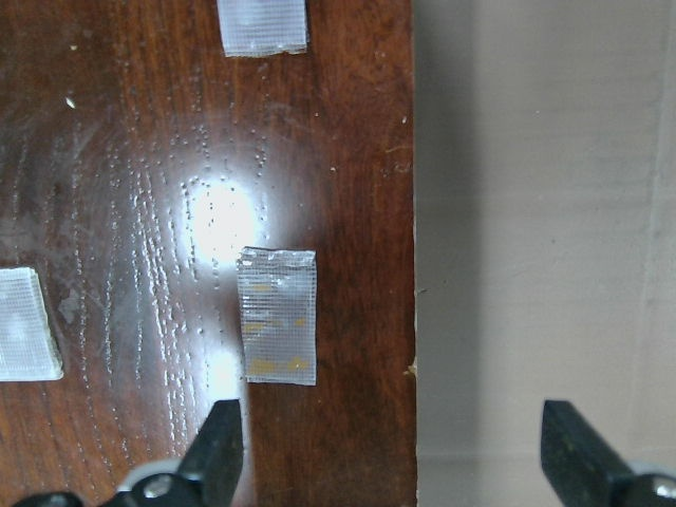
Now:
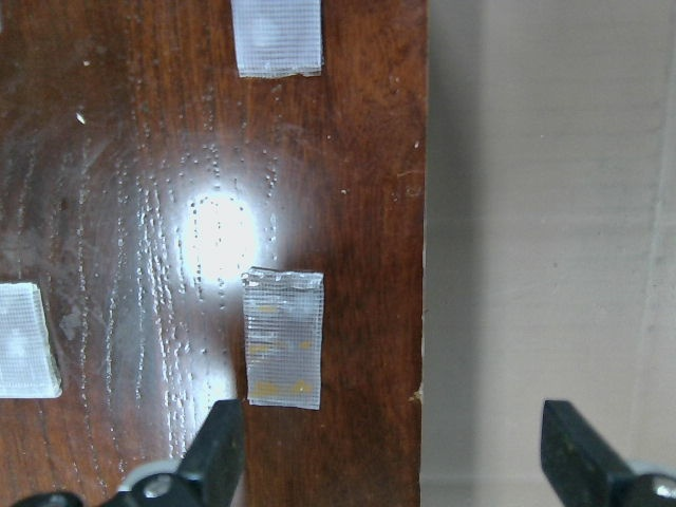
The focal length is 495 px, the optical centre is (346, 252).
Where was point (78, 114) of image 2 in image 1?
[68, 99]
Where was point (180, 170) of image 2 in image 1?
[170, 152]
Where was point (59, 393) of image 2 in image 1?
[61, 375]
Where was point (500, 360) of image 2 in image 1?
[500, 337]
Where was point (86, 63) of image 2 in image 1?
[73, 48]
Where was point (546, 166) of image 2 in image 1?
[543, 142]
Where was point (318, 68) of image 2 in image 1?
[303, 45]
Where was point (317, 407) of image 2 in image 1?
[313, 383]
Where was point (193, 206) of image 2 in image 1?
[185, 188]
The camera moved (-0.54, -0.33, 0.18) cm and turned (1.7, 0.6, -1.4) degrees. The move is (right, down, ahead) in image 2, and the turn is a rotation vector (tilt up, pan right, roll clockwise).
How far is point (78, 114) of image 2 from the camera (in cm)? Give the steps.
Same point in image 1: (68, 99)
Lens distortion: small
With the camera's turn undone = (68, 99) rotated by (-1.7, -0.6, 1.4) degrees = (67, 107)
Shift in x = 67 - 78 = -11 px
Pixels from centre = 67 - 346 = -279 px
Depth = (focal length * move right - pixels from centre * move ahead) / shift = (495 * (-0.54) - (-279) * 0.18) / (-11) = (-267.3 - (-50.22)) / (-11) = -217.08 / (-11) = 19.7 cm
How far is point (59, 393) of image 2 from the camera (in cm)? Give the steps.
Same point in image 1: (61, 375)
Lens distortion: small
With the camera's turn undone = (61, 375) rotated by (-1.7, -0.6, 1.4) degrees = (49, 384)
Shift in x = 49 - 59 = -10 px
Pixels from centre = 49 - 346 = -297 px
Depth = (focal length * move right - pixels from centre * move ahead) / shift = (495 * (-0.54) - (-297) * 0.18) / (-10) = (-267.3 - (-53.46)) / (-10) = -213.84 / (-10) = 21.4 cm
